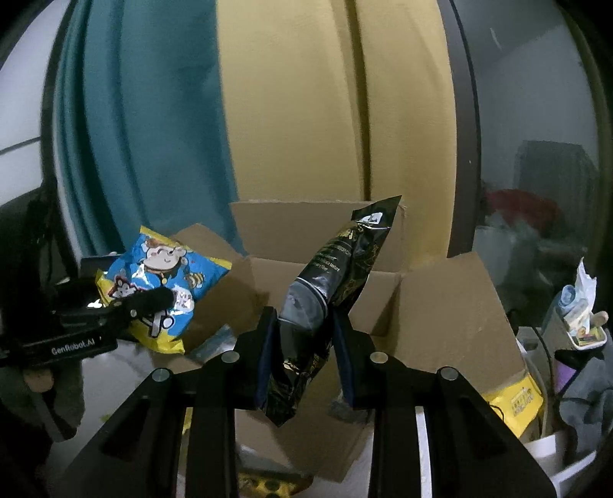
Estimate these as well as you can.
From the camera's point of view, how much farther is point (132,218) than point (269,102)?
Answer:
~5.2 inches
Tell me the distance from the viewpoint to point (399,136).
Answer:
~8.6 inches
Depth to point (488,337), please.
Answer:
~5.5 inches
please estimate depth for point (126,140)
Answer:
~12.5 inches
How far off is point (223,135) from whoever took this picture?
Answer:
~14.0 inches
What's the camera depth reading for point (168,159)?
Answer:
~13.0 inches
